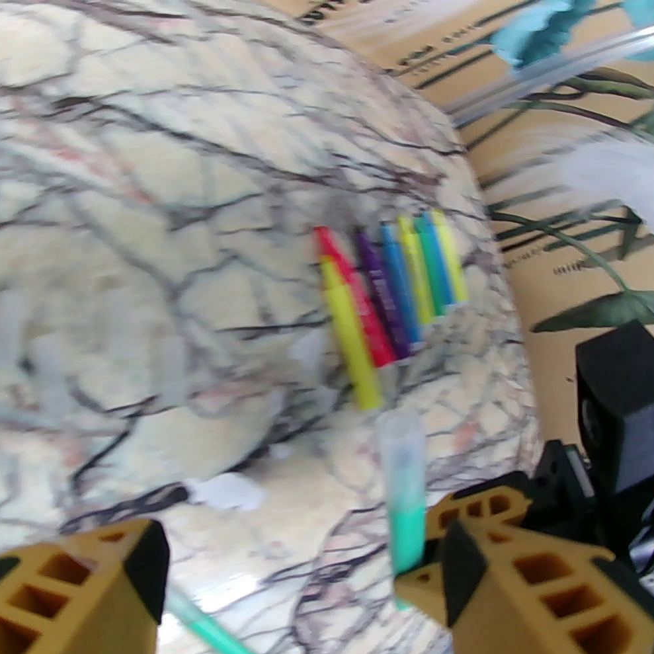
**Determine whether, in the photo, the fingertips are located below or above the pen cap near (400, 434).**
Below

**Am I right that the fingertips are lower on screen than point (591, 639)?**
No

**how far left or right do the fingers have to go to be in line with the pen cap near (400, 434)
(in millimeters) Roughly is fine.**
Right: 35 mm

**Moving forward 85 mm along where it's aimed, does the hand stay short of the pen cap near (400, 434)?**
No

